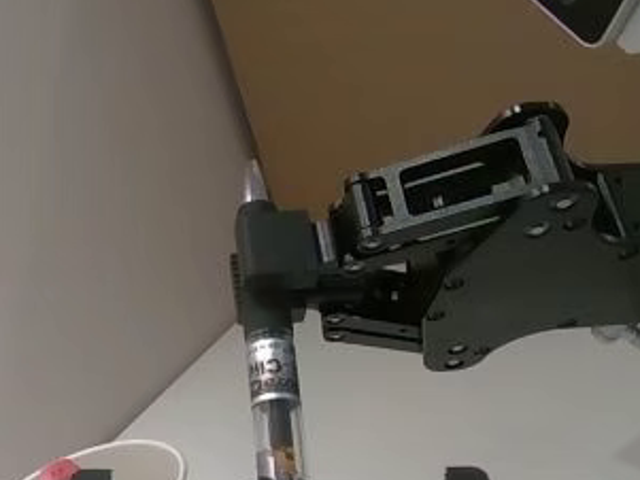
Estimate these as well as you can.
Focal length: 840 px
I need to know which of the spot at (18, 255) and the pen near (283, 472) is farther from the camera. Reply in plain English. Looks like the spot at (18, 255).
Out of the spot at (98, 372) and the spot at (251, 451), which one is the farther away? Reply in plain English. Farther: the spot at (98, 372)
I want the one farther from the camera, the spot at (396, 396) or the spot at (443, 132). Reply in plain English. The spot at (443, 132) is further.
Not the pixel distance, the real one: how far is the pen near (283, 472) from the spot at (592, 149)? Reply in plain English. ~611 mm
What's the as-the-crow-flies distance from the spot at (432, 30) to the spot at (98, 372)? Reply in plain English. Best guess: 398 mm.
